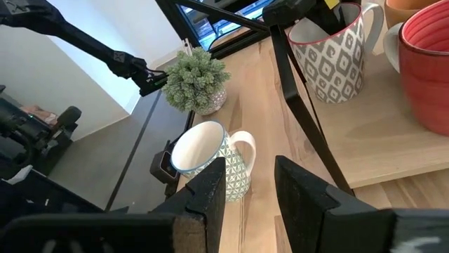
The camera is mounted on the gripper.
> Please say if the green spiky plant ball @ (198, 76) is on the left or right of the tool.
left
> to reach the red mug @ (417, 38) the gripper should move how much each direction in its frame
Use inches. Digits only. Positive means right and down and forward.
(6.5, -2.3, 5.2)
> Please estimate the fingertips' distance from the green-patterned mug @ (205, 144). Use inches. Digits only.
9.4
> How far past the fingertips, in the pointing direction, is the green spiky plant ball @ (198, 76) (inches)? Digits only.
14.5
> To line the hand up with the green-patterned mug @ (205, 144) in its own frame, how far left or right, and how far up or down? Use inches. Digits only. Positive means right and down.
(-1.8, 3.5)
